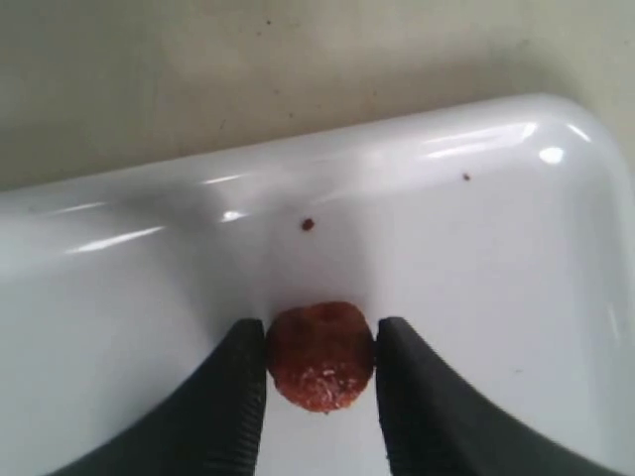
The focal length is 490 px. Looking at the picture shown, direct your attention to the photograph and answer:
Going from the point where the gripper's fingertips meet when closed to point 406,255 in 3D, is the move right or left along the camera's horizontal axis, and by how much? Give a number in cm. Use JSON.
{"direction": "right", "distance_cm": 2.3}

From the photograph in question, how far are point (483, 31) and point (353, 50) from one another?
3.8cm

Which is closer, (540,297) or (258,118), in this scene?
(258,118)

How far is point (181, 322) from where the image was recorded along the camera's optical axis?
12.0 centimetres

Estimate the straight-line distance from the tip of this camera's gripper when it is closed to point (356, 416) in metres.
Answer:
0.024

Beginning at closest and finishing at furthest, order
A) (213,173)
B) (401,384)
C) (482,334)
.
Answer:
(401,384) < (213,173) < (482,334)

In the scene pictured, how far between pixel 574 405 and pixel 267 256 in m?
0.104

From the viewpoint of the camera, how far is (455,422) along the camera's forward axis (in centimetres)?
7.3

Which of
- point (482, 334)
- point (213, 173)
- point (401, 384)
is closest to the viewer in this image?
point (401, 384)

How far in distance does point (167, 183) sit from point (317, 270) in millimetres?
43

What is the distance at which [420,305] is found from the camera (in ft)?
0.441

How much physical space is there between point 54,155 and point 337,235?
0.070m

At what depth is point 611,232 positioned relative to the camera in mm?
146

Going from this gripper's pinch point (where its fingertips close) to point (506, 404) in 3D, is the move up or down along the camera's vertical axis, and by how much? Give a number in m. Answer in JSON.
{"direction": "down", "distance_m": 0.020}

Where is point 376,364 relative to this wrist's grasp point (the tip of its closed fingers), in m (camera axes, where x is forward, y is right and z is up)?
(-0.005, 0.013, -0.001)

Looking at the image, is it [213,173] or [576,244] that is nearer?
[213,173]

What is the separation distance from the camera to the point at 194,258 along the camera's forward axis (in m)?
0.120

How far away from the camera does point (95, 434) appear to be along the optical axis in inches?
4.59

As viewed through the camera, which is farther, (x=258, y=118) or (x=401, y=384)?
(x=258, y=118)

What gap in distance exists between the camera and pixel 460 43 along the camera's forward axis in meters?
0.135

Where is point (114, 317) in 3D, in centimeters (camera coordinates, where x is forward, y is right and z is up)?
(11.6, -4.7, -2.3)

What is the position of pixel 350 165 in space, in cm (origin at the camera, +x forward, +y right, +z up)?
(12.4, 0.9, 1.4)

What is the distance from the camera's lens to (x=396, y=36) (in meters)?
0.131

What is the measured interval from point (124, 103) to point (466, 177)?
90mm

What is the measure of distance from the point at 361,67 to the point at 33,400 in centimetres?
11.3

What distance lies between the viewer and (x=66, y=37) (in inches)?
4.44

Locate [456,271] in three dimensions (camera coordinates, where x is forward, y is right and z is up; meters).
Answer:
(0.137, 0.039, -0.015)
